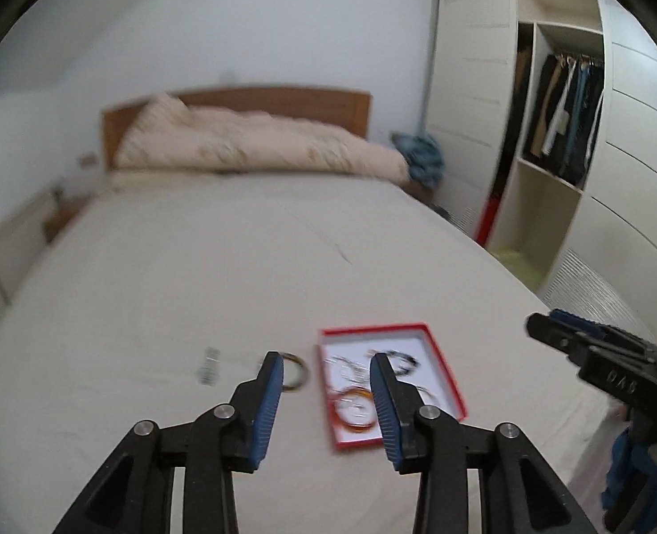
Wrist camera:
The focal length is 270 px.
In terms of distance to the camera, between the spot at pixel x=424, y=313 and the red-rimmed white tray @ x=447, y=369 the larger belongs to the spot at pixel x=424, y=313.
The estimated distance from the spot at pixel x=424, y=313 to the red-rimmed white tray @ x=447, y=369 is 18.0 centimeters.
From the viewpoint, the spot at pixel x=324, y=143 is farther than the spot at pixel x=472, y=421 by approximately 99.1 centimeters.
